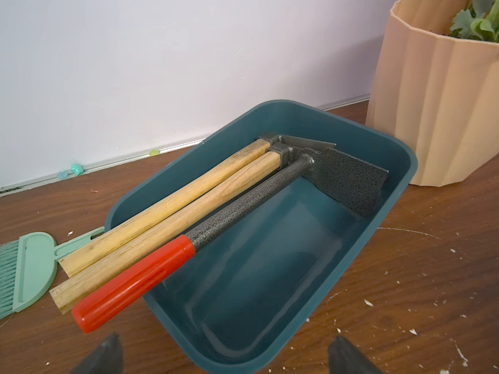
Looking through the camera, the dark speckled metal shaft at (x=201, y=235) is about 24.7 cm away.
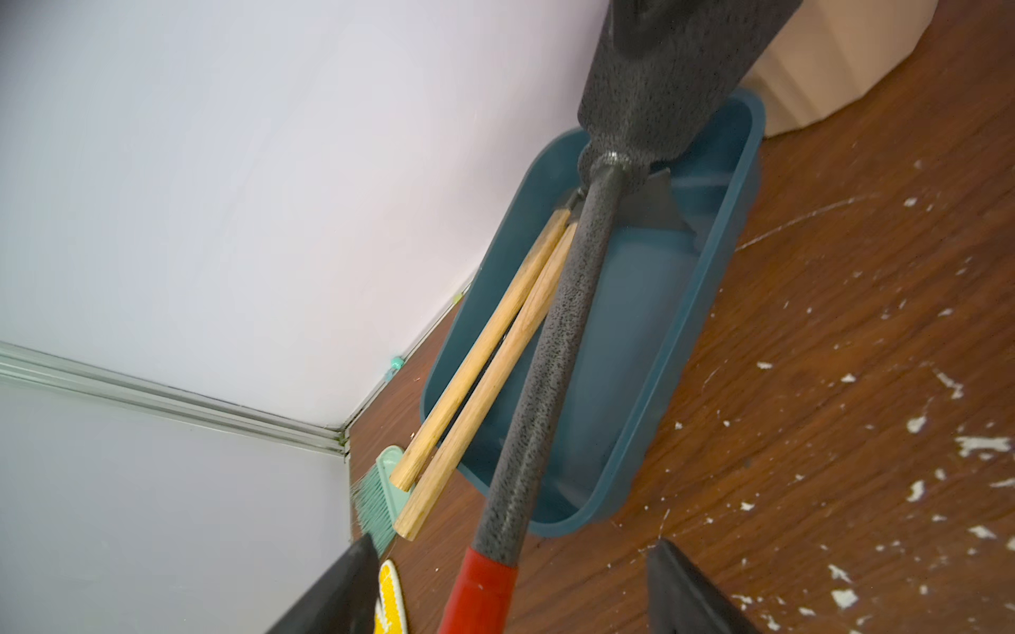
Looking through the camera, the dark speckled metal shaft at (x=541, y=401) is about 17.3 cm away.
